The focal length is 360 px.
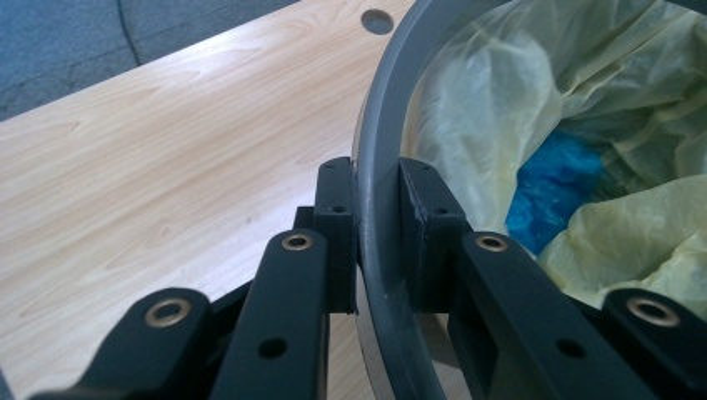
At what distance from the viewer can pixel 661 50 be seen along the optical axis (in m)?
0.22

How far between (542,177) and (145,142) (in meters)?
0.40

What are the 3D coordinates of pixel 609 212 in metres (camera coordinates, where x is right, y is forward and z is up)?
(0.175, 0.245, -0.009)

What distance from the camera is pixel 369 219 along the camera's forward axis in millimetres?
95

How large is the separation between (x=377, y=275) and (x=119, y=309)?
34.9cm

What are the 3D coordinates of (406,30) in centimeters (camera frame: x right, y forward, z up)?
(1.7, 11.6, 5.5)

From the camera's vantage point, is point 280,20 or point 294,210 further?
point 280,20

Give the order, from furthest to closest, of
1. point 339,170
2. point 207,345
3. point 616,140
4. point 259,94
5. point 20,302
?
point 259,94 > point 20,302 > point 616,140 > point 339,170 > point 207,345

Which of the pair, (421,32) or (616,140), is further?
(616,140)

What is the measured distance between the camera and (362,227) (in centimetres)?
9.4

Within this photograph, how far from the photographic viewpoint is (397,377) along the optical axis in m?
0.08

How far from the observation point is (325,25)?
50.4 cm

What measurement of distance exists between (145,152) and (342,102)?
237mm

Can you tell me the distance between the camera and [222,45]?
0.47 m

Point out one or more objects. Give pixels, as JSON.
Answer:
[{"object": "bag", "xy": [534, 92]}]

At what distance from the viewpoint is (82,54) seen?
3.688ft

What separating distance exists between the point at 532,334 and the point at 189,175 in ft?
1.33

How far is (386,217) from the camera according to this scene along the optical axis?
3.80 inches
